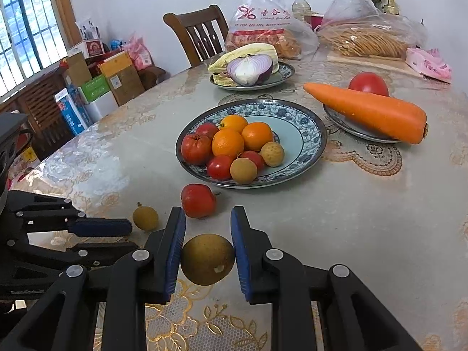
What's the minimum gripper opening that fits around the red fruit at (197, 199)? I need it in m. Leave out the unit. 0.029
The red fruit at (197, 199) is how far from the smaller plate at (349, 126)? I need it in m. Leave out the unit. 0.204
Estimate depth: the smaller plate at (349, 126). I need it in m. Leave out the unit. 0.233
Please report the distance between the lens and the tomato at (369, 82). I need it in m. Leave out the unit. 0.230
